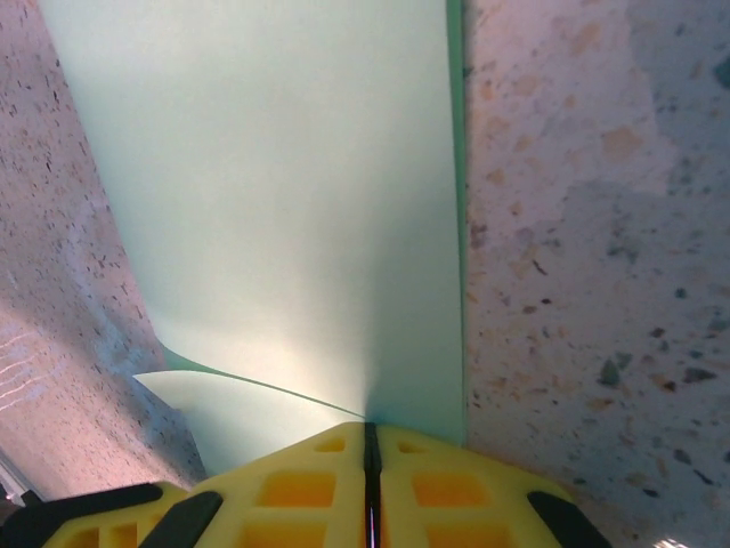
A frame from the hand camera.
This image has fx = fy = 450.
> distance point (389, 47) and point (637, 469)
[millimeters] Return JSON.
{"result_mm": 67}
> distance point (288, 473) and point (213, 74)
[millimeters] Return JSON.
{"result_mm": 69}
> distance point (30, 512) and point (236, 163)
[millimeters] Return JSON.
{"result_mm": 119}
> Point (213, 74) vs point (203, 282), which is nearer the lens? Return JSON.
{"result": "point (213, 74)"}
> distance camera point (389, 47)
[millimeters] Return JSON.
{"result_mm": 59}
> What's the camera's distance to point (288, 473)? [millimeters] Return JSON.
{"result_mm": 69}
